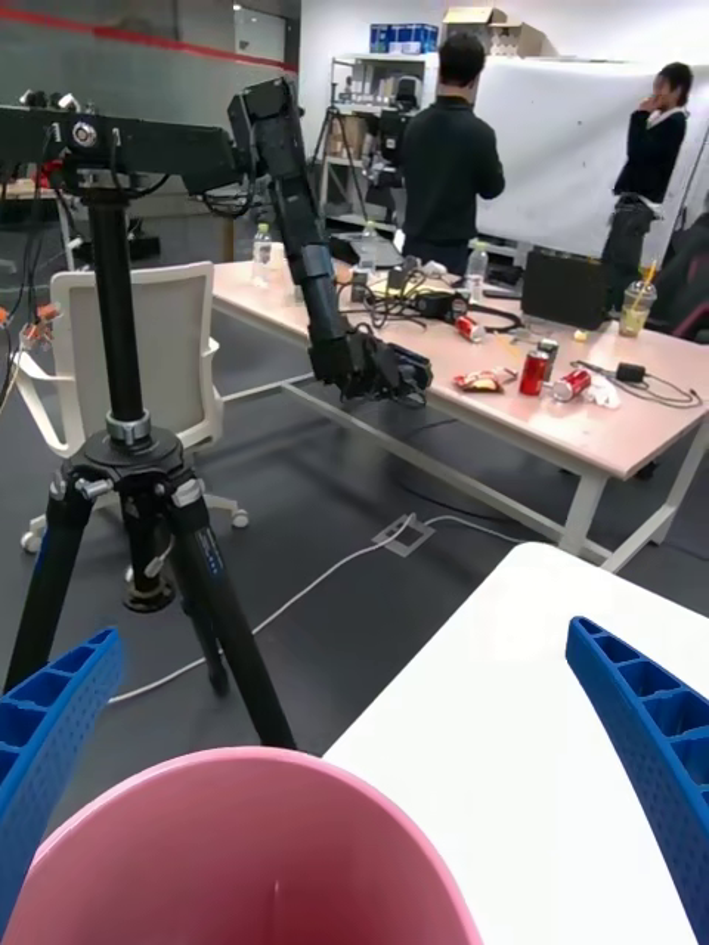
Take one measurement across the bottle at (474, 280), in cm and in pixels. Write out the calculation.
Actual span ≈ 21.9 cm
Opposite edges: (471, 301), (481, 243)
Span in the image = √((481 - 471)² + (301 - 243)²) = 59 px
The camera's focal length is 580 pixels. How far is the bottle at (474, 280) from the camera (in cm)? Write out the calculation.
Distance from the camera = focal length · actual span / span in the image = 580 · 21.9 / 59 = 215.3 cm
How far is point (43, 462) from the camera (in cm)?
233.4
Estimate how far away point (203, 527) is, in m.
0.629
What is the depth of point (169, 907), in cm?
25.3
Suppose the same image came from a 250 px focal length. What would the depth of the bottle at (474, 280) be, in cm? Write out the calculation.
Distance from the camera = focal length · actual span / span in the image = 250 · 21.9 / 59 = 92.8 cm
